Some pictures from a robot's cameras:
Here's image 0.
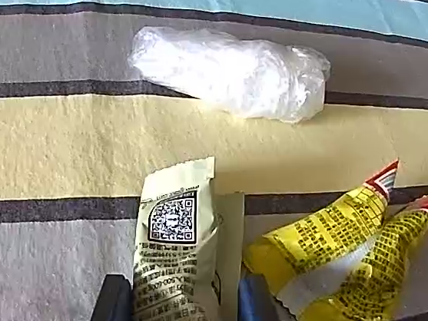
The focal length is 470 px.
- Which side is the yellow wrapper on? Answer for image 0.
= right
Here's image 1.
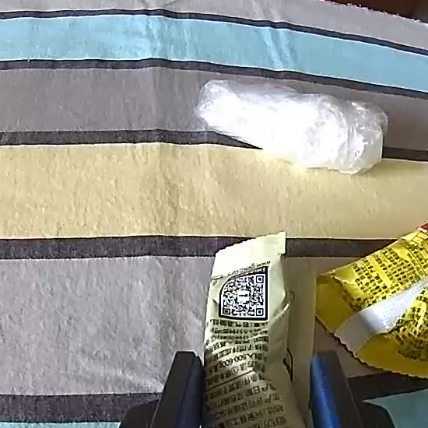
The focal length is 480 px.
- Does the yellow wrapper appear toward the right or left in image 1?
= right
